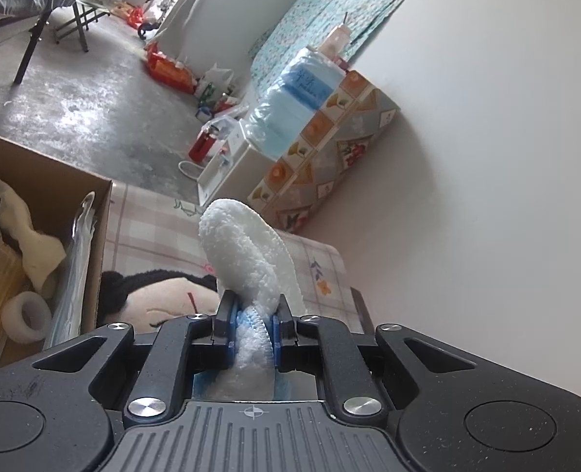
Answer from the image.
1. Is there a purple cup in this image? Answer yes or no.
no
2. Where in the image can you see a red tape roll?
no red tape roll visible
